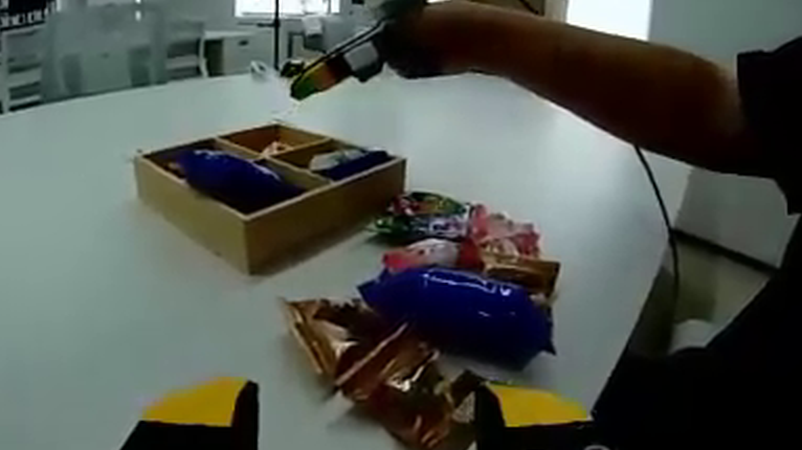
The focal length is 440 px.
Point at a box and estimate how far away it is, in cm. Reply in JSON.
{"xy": [273, 237], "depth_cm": 32.6}
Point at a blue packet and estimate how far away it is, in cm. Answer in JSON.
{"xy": [468, 312], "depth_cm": 23.5}
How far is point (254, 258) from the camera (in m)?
0.316
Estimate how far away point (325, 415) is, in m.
0.202
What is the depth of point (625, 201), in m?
0.483
